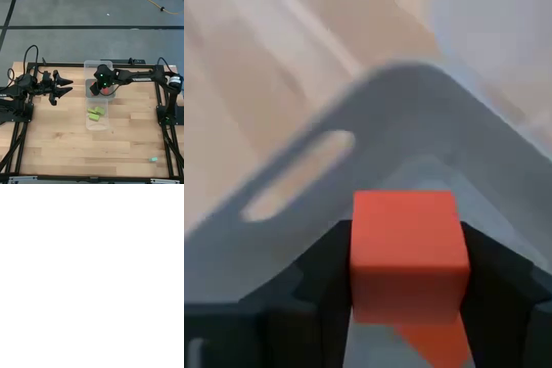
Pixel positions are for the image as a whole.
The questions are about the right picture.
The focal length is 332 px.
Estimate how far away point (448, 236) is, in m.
0.09
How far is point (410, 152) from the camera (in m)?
0.20
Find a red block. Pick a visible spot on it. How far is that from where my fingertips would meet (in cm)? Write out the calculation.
Where the fingertips would meet: pixel (400, 237), depth ≈ 10.9 cm
Red block: pixel (407, 256), depth ≈ 8.6 cm
Ahead = object depth - fingertip depth = 8.6 - 10.9 = -2.3 cm
Right of the fingertips ≈ 0.0 cm
Down from the fingertips ≈ 0.1 cm
Distance = sqrt(ahead^2 + right^2 + down^2) = sqrt((-2.3)^2 + 0.0^2 + 0.1^2) = 2.3 cm
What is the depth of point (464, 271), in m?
0.08
